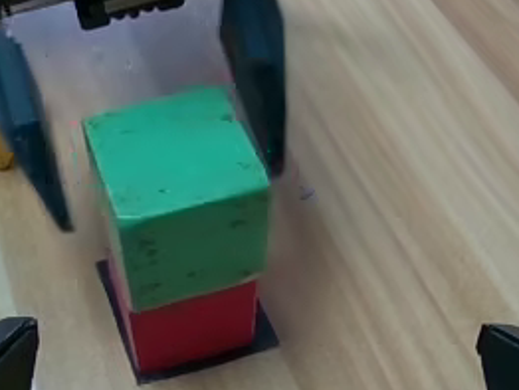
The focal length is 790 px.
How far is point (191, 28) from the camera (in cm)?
35.6
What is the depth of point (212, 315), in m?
0.239
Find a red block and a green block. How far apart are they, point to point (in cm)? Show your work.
Red block: at (197, 329), depth ≈ 24.3 cm
Green block: at (185, 183), depth ≈ 19.9 cm
Difference across the image ≈ 3.9 cm
Depth difference = 24.3 − 19.9 = 4.4 cm
Straight-line distance = √(difference across the image² + depth difference²) = √(3.9² + 4.4²) = 5.9 cm
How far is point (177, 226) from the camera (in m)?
0.199
